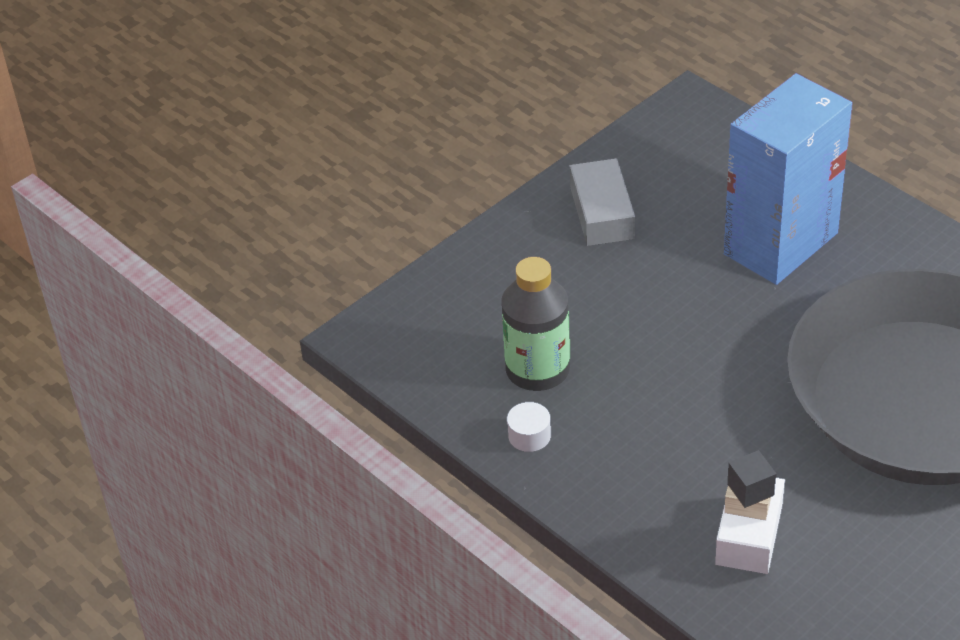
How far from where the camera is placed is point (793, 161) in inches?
68.42

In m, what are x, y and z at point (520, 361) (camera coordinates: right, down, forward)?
(0.036, 0.037, 1.738)

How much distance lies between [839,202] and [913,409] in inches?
9.23

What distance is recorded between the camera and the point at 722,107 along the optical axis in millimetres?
2021

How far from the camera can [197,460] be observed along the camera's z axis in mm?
1507

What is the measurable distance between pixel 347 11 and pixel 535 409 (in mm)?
2133

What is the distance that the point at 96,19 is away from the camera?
374.3cm

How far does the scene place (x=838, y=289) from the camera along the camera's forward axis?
1.768m

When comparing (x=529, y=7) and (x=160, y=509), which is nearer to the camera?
(x=160, y=509)

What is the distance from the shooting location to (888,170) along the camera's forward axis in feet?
10.931

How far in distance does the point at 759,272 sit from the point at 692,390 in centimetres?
16.0

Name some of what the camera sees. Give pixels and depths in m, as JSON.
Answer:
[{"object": "box", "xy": [786, 177], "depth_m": 1.743}, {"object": "cap", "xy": [529, 427], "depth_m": 1.700}]

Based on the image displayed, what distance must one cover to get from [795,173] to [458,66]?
6.206 feet

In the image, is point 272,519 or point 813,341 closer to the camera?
point 272,519

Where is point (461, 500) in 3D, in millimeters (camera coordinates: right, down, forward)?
(-27, 264, 2879)

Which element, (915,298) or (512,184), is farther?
(512,184)

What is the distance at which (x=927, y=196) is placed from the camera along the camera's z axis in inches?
129.21

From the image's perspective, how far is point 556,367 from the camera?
1.746 m
